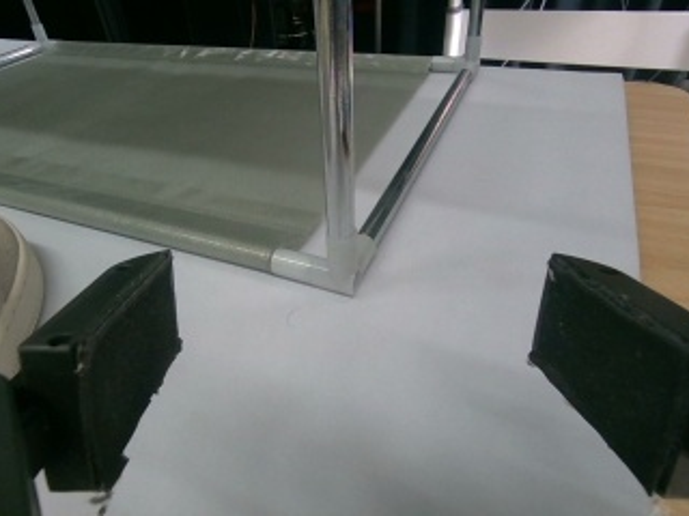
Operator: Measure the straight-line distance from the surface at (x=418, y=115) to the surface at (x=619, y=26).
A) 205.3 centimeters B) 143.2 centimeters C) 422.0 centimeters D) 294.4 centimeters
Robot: B
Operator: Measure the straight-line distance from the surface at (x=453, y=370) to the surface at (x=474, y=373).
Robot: 0.7 centimeters
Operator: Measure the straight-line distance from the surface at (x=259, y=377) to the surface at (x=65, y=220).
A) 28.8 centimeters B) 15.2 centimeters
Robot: B
